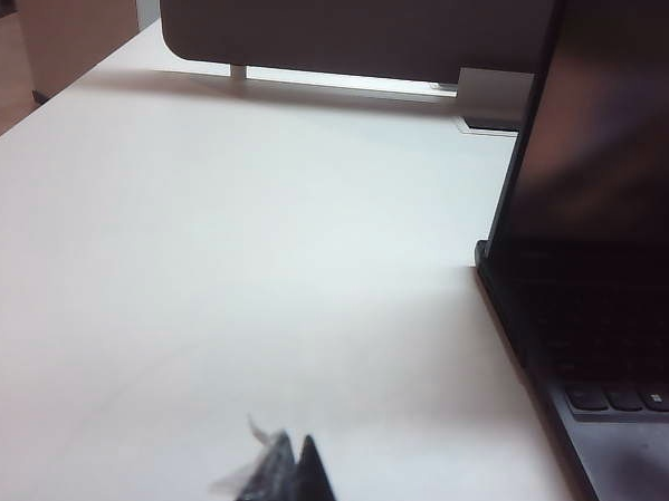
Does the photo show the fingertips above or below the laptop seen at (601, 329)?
below
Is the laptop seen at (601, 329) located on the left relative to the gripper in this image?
no
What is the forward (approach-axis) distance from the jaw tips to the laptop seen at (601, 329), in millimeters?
189 millimeters
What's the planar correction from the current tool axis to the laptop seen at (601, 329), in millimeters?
right by 168 millimeters, down by 116 millimeters
